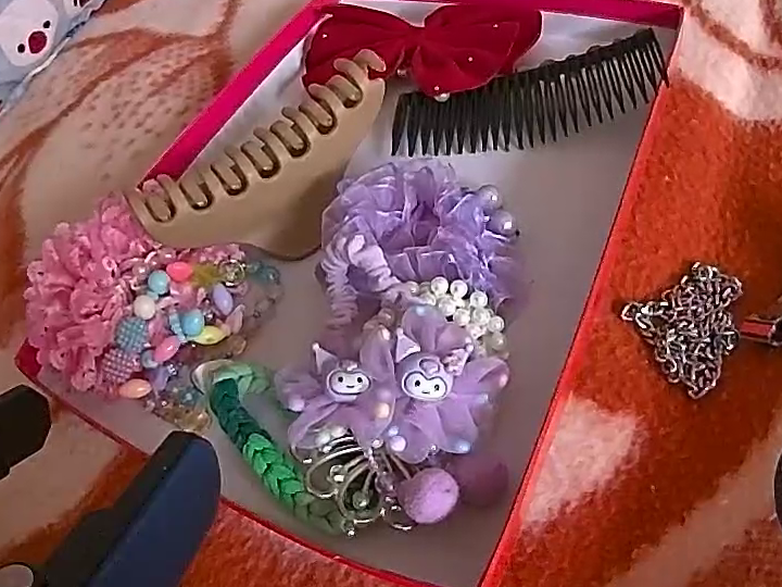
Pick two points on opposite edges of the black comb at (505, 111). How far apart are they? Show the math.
Real size ≈ 12.9 cm
Edges: (391, 142), (665, 68)
Apparent size = sqrt((665 - 391)^2 + (142 - 68)^2) = 284 px
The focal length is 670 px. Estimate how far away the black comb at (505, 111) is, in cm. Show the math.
Depth = focal length * real size / apparent size = 670 * 12.9 / 284 = 30.4 cm
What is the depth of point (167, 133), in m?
0.357
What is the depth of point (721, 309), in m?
0.251
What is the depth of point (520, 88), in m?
0.314
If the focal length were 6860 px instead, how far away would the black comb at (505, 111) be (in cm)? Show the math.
Depth = focal length * real size / apparent size = 6860 * 12.9 / 284 = 311.6 cm
